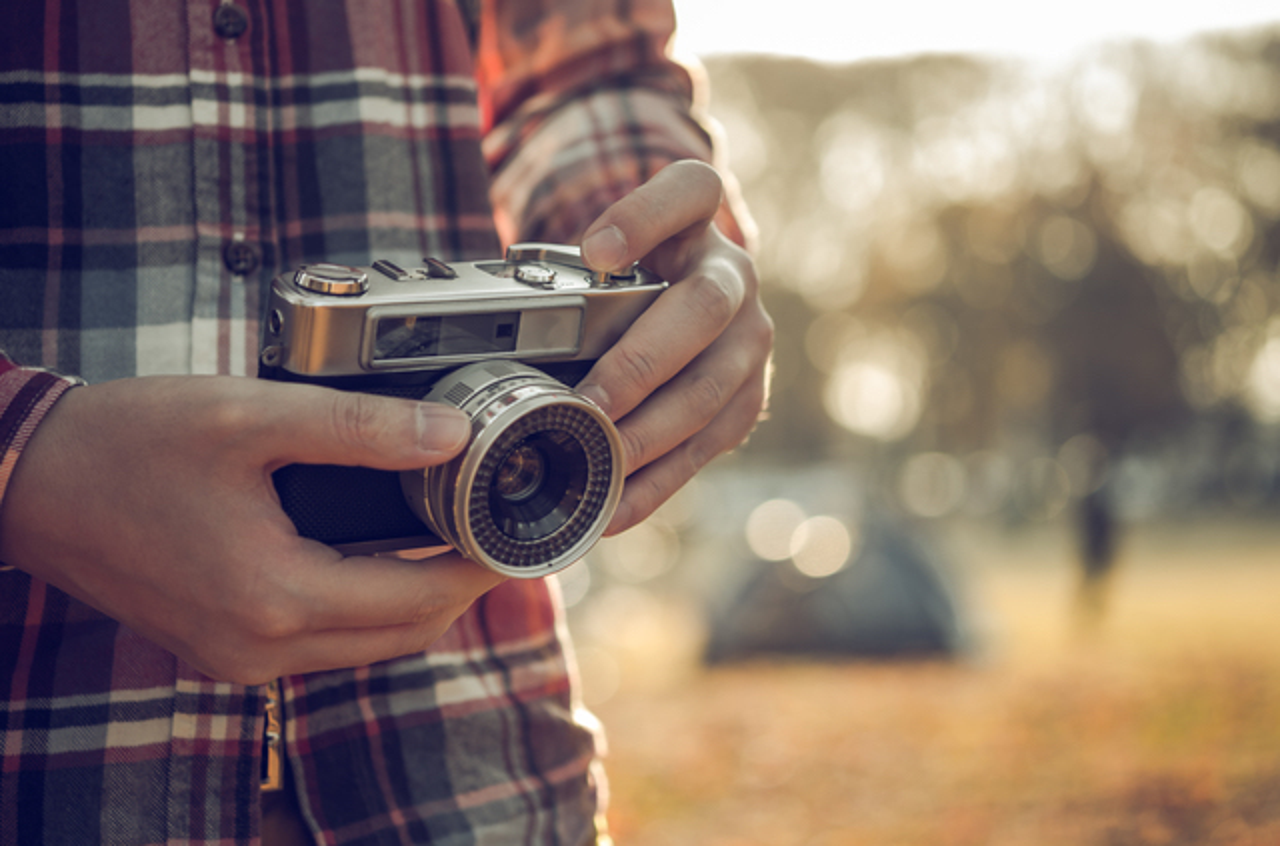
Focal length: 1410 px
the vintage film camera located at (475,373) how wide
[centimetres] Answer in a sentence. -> The real-world width of the vintage film camera located at (475,373) is close to 11.9 cm.
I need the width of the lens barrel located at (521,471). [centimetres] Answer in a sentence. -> Edge to edge, the lens barrel located at (521,471) spans 6.8 cm.
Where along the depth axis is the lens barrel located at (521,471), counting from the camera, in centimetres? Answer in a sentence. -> The estimated depth of the lens barrel located at (521,471) from the camera is 45.8 cm.
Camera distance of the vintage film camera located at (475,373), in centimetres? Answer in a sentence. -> Looking through the camera, the vintage film camera located at (475,373) is about 45.1 cm away.
